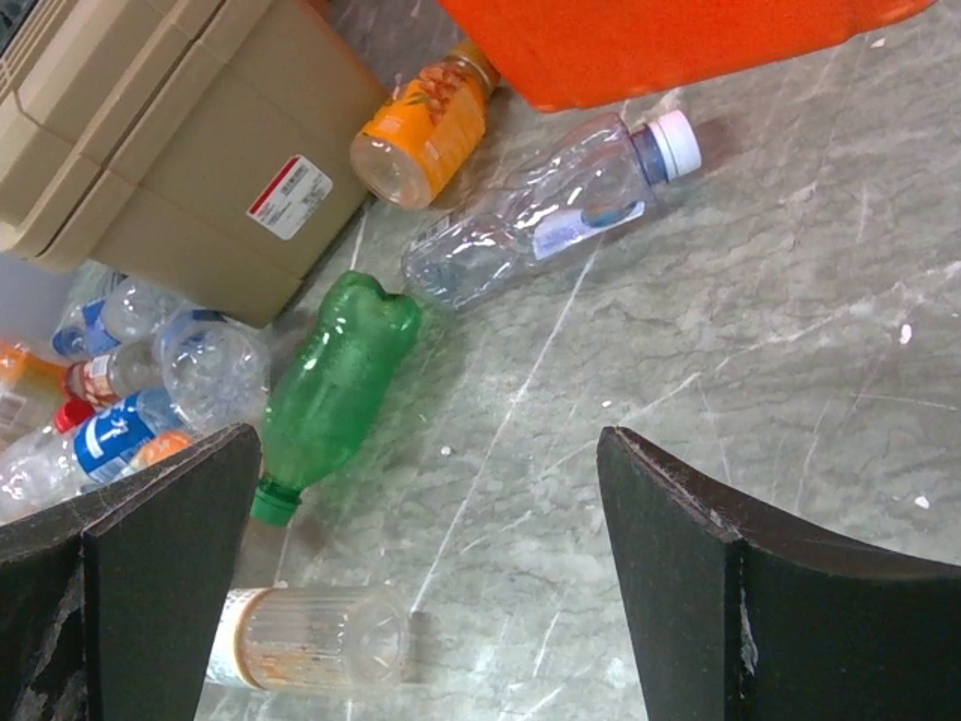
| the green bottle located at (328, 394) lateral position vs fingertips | Left 69 millimetres |
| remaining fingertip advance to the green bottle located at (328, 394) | 151 millimetres |
